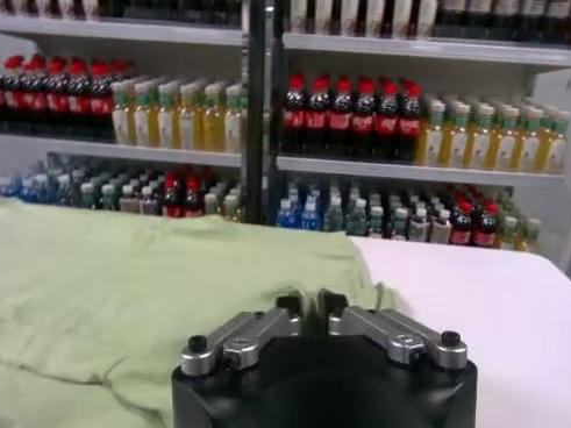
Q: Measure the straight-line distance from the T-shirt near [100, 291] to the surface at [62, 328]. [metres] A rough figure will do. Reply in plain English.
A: Straight-line distance, the T-shirt near [100, 291] to the surface at [62, 328]: 0.06 metres.
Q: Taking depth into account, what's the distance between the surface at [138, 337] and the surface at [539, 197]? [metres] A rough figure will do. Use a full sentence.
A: The actual distance between the surface at [138, 337] and the surface at [539, 197] is close to 1.39 metres.
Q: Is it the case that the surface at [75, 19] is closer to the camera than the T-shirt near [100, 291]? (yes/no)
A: No.
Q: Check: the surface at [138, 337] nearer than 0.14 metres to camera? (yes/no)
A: No.
